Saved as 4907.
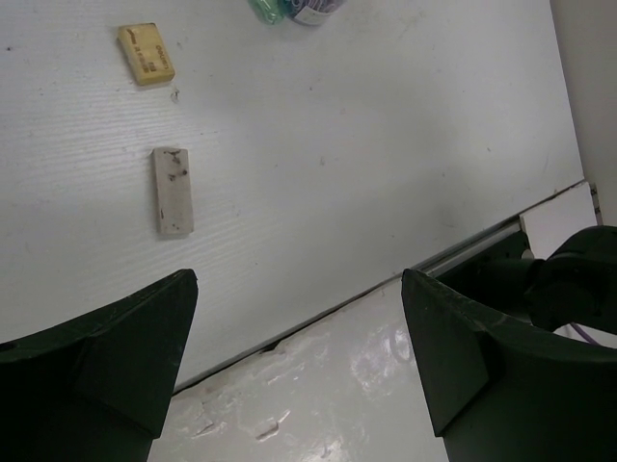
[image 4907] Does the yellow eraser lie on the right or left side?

left

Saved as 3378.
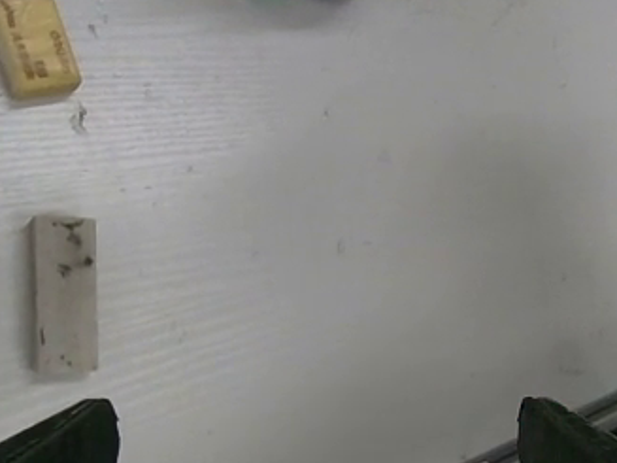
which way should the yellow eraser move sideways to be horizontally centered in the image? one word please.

right

